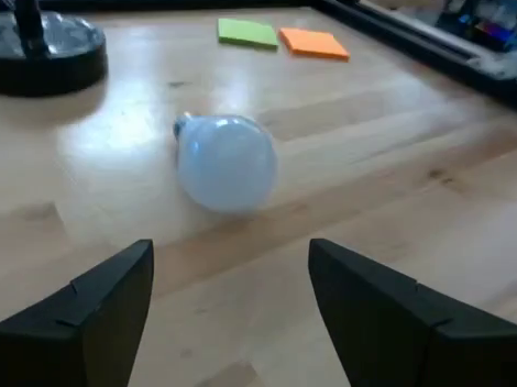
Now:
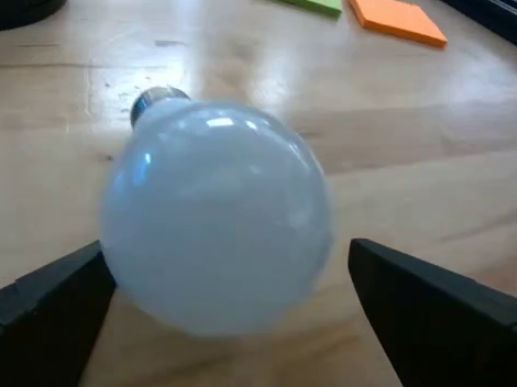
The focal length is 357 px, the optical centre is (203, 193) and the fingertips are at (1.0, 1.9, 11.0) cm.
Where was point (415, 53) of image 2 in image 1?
[329, 66]
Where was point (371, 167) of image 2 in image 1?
[306, 135]
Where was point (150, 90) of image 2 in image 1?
[179, 115]
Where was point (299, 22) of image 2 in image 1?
[252, 57]
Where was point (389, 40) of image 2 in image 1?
[312, 60]
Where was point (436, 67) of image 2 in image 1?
[343, 73]
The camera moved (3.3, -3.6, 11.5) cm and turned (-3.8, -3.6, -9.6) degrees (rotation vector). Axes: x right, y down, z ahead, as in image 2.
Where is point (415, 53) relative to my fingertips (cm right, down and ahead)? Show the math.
Match in image 1: (329, 66)
Lens distortion: small
Corrected for the turn = (329, 66) rotated by (3.8, 3.6, 9.6) degrees = (381, 61)
Shift in x = 381 - 415 = -34 px
Pixels from centre = 381 - 203 = 178 px
Depth = (focal length * move right - pixels from centre * move ahead) / shift = (357 * 3.3 - 178 * 11.5) / (-34) = (1178.1 - 2047) / (-34) = -868.9 / (-34) = 25.6 cm
Right of the camera: about 15.3 cm
Down from the camera: about -10.2 cm
From the fingertips = (right, down, depth) - fingertips = (15.3, -10.2, 25.6) - (1.0, 1.9, 11.0) = (14.3, -12.1, 14.6) cm
Between the fingers? no
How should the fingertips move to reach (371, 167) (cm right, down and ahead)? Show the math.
Match in image 1: (306, 135)
Lens distortion: small
Corrected for the turn = (306, 135) rotated by (3.8, 3.6, 9.6) degrees = (343, 130)
Shift in y = 130 - 167 = -37 px
Pixels from centre = 130 - 193 = -63 px
Depth = (focal length * move down - pixels from centre * move ahead) / shift = (357 * (-3.6) - (-63) * 11.5) / (-37) = (-1285.2 - (-724.5)) / (-37) = -560.7 / (-37) = 15.2 cm
Right of the camera = (x - centre x) * depth / focal length = (371 - 203) * 15.2 / 357 = 7.2 cm
Down from the camera = (y - centre y) * depth / focal length = (167 - 193) * 15.2 / 357 = -1.1 cm
From the fingertips = (right, down, depth) - fingertips = (7.2, -1.1, 15.2) - (1.0, 1.9, 11.0) = (6.2, -3.0, 4.2) cm
Between the fingers? no
